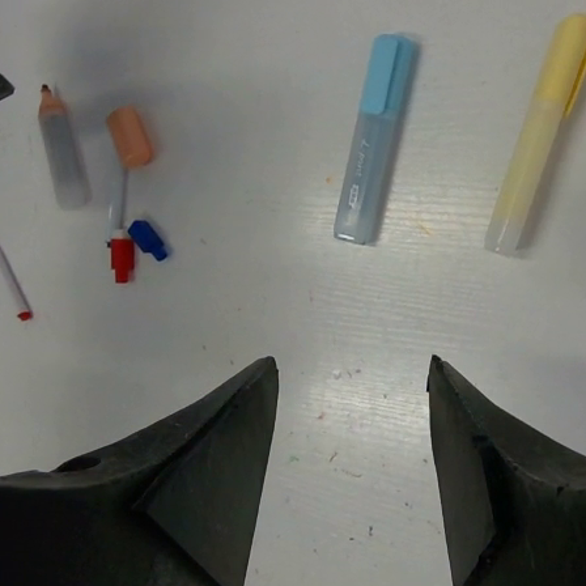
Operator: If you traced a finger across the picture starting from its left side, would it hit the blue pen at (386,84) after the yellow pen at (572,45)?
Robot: No
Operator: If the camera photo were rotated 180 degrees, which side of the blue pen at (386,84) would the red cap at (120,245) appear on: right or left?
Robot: Right
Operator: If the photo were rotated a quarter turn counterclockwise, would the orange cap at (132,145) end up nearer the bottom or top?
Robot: Bottom
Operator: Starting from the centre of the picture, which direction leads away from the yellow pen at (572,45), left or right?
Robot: Left
